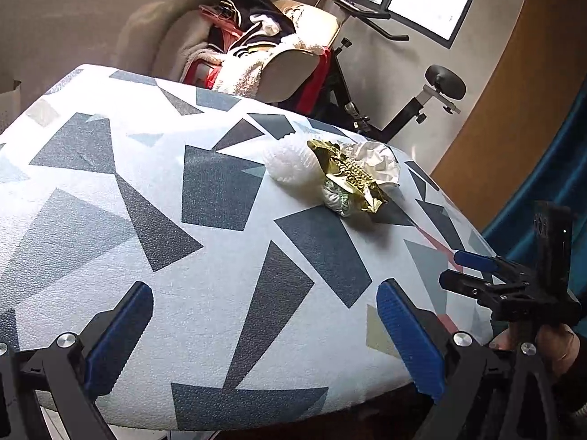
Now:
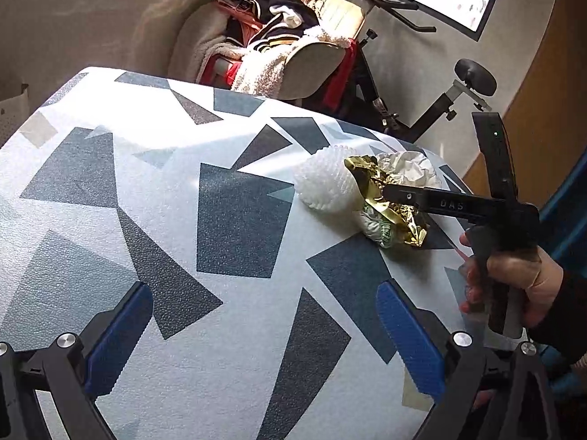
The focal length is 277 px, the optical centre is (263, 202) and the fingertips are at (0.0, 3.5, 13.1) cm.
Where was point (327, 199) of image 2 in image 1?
[292, 172]
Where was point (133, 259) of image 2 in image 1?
[129, 211]
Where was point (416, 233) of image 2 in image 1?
[371, 202]
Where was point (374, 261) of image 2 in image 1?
[335, 226]
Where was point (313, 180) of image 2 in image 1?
[280, 157]
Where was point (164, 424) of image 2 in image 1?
[150, 342]
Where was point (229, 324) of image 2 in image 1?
[208, 263]
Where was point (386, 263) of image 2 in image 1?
[346, 229]
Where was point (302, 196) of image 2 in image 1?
[271, 171]
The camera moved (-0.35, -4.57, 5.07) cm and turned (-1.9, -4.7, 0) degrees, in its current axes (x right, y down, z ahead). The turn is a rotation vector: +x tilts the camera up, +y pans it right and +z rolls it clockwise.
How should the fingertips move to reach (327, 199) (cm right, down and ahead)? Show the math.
In image 1: (292, 172)
Lens distortion: small
Without the rotation = (292, 172) rotated by (1.9, 4.7, 0) degrees = (315, 162)
Disparity in y = 162 - 199 = -37 px
Pixels from centre = 162 - 202 = -40 px
Depth = (focal length × move down - pixels from centre × move ahead) / disparity = (277 × (-4.57) - (-40) × 5.07) / (-37) = (-1265.89 - (-202.8)) / (-37) = -1063.09 / (-37) = 28.7 cm
Right of the camera ≈ 6.9 cm
Down from the camera ≈ -0.4 cm
Offset = (right, down, depth) - fingertips = (6.9, -0.4, 28.7) - (0.0, 3.5, 13.1) = (6.9, -3.9, 15.6) cm
Between the fingers? no
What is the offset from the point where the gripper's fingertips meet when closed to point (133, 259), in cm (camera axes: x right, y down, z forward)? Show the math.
In image 1: (129, 211)
Lens distortion: too large to triangulate
Depth ≈ 20.3 cm
Right of the camera ≈ -10.4 cm
Down from the camera ≈ 4.6 cm
Offset = (right, down, depth) - fingertips = (-10.4, 4.6, 20.3) - (0.0, 3.5, 13.1) = (-10.4, 1.1, 7.2) cm
Between the fingers? no
